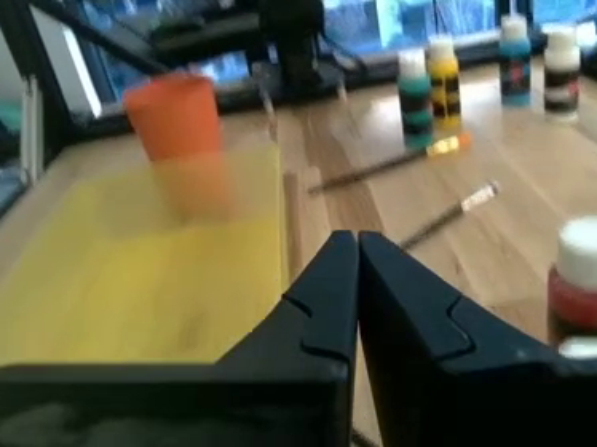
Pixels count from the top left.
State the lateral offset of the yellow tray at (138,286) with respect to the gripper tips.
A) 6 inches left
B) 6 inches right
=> A) 6 inches left
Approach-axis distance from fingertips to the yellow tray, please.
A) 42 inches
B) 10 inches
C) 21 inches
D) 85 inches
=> B) 10 inches
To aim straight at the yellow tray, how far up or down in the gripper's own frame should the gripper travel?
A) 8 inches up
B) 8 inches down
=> B) 8 inches down
